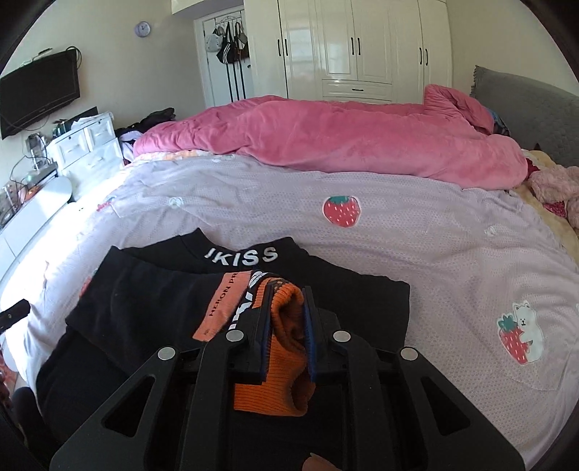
Query: which one closer to camera, the lilac sheet at (415, 245) or the black garment at (152, 297)?
Result: black garment
Query: the depth at the pink quilt at (325, 133) (centimetres)? Leave out the unit.
Result: 41.5
Query: Which of point (384, 100) and point (249, 323) is at the front, depth-wise?
Result: point (249, 323)
Query: Depth to the orange ribbed cuff at (286, 348), please. In centimetres, please. Leave out the unit.
Result: 9.9
Query: Give me the direct distance from the black garment at (152, 297) to point (384, 100). In centimetres, please. Leave out the unit.
Result: 273.0
